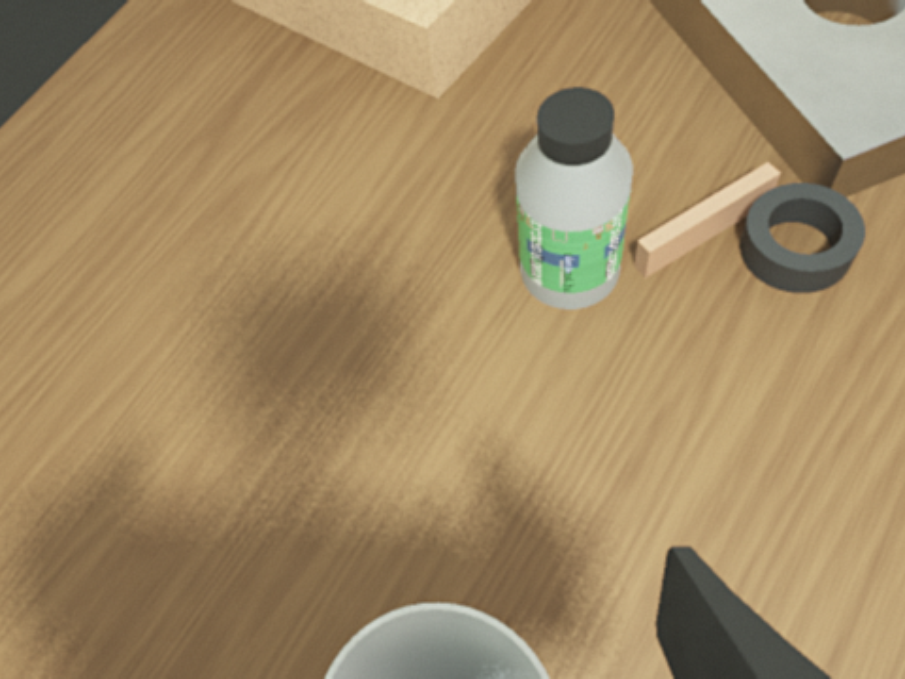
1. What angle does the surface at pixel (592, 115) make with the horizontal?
0 deg.
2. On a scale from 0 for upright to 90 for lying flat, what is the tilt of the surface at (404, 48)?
0 deg.
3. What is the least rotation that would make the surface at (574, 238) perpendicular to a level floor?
0 deg.
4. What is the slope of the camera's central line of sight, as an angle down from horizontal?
60 deg.
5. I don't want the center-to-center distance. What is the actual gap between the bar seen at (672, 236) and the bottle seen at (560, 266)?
0.7 centimetres.
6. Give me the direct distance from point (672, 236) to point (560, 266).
5.9 centimetres.
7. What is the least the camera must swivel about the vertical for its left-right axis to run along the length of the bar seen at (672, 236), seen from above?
32 deg.
